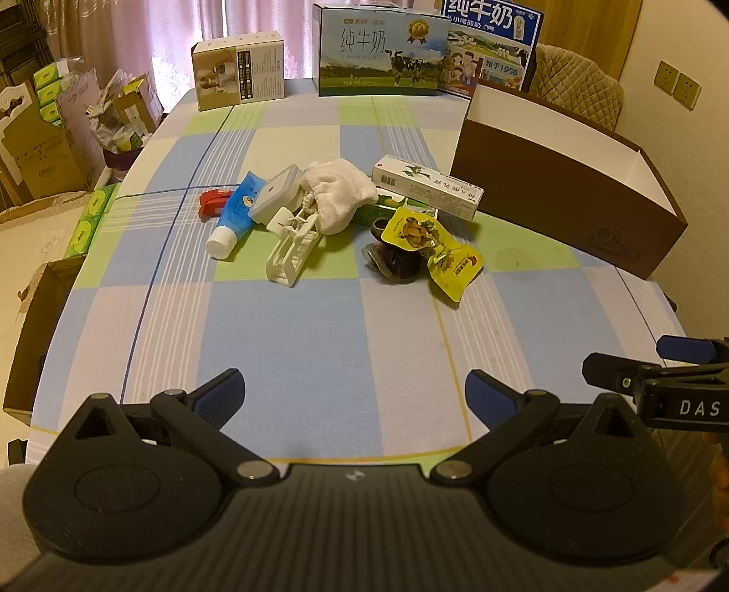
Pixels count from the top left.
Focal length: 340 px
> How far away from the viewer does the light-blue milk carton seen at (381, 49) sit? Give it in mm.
about 567 millimeters
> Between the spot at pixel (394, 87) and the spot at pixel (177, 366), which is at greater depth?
the spot at pixel (394, 87)
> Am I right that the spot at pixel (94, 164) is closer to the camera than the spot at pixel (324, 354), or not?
no
